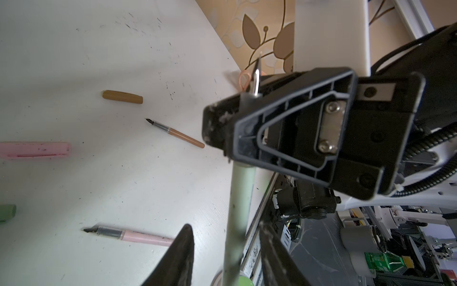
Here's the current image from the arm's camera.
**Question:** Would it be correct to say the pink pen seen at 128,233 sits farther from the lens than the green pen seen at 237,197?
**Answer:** yes

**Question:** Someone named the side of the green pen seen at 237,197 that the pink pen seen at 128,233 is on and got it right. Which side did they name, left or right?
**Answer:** left

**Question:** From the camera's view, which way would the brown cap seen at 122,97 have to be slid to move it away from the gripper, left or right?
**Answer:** left

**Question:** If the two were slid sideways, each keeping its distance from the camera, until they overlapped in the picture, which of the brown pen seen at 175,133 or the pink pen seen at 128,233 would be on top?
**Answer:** the pink pen

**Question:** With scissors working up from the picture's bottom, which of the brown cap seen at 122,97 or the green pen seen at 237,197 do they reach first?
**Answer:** the green pen

